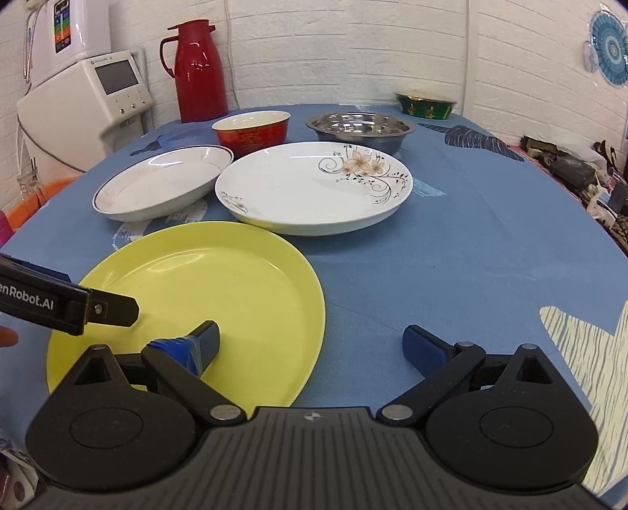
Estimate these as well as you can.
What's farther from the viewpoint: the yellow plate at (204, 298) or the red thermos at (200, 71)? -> red thermos
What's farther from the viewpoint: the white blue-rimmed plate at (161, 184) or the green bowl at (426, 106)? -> green bowl
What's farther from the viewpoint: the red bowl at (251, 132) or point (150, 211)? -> red bowl at (251, 132)
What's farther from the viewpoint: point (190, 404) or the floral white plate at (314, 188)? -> floral white plate at (314, 188)
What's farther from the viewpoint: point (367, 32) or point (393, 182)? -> point (367, 32)
